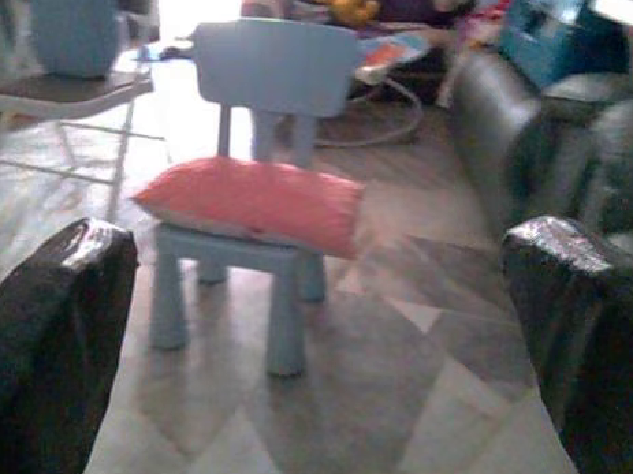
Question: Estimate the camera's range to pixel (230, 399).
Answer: approximately 1072 mm

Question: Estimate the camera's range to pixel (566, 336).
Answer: approximately 83 mm

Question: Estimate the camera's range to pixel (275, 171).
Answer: approximately 1130 mm

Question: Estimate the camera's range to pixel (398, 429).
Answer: approximately 1049 mm

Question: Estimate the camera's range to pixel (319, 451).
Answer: approximately 995 mm

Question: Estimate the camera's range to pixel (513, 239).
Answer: approximately 104 mm

